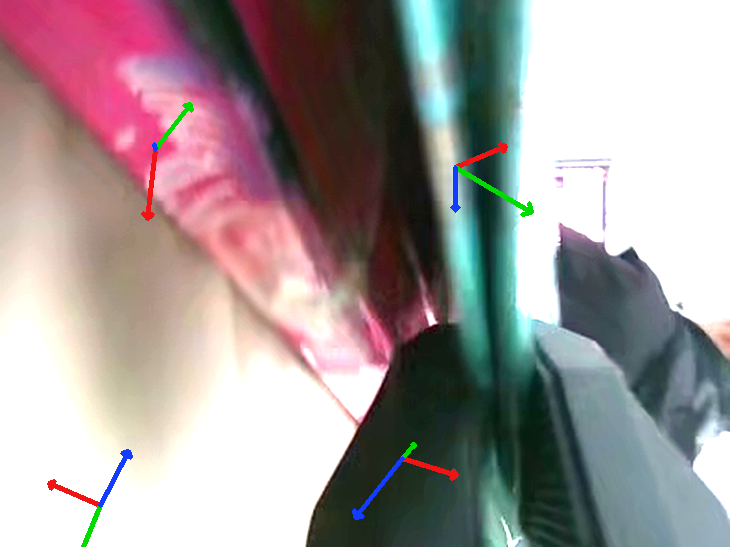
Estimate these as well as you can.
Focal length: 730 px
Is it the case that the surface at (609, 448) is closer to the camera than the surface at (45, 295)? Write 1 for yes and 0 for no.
1
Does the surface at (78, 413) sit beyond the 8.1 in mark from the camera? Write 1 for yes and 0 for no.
0
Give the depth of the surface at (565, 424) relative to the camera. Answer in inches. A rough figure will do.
Maybe 3 in.
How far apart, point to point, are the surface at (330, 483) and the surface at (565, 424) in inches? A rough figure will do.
My estimate is 1 in.
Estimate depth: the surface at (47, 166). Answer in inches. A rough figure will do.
About 3 in.
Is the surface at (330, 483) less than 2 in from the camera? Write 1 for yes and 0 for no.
0
